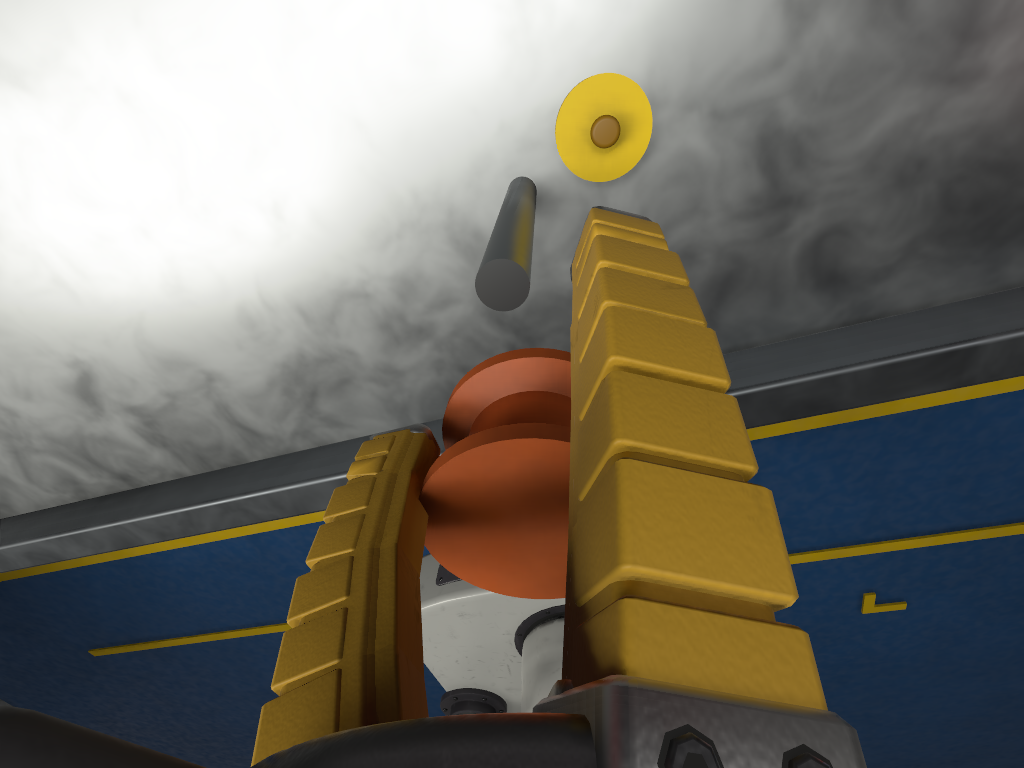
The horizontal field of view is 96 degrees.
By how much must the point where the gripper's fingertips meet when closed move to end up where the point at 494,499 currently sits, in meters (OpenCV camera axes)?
(-0.017, 0.021, -0.016)

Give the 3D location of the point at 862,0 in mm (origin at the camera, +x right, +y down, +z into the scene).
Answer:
(194, -212, 255)

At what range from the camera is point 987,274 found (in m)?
0.33

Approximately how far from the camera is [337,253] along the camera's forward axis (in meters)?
0.35

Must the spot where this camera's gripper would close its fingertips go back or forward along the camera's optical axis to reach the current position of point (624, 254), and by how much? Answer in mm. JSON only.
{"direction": "back", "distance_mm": 57}

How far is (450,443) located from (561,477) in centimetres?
5.8

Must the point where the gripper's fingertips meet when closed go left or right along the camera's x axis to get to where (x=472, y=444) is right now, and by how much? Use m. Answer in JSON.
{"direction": "left", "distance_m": 0.023}

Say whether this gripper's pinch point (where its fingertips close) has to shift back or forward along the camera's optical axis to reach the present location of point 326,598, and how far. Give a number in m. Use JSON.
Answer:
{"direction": "back", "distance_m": 0.043}

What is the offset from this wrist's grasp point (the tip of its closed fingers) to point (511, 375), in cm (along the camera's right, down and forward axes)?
(-1.3, -1.3, 0.6)

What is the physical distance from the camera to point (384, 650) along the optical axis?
0.09m

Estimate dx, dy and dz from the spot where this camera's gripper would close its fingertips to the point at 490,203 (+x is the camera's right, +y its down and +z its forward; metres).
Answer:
(-0.028, -0.137, 0.184)

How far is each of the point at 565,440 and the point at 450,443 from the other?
6.4 centimetres

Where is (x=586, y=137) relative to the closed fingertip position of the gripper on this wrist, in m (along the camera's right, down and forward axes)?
(0.034, -0.166, 0.151)

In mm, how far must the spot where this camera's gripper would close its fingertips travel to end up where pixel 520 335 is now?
243

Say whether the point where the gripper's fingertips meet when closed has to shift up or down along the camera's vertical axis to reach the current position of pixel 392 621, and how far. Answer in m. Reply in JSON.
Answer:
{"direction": "down", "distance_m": 0.036}

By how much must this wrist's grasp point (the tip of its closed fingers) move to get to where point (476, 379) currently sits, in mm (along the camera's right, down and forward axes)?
(-24, -11, 9)

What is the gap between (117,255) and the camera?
36.2cm

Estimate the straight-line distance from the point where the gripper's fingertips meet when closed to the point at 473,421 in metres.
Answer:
0.03

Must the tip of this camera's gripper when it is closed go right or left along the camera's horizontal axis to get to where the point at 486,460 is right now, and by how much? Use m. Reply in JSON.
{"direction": "left", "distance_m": 0.019}

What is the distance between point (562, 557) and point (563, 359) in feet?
0.20
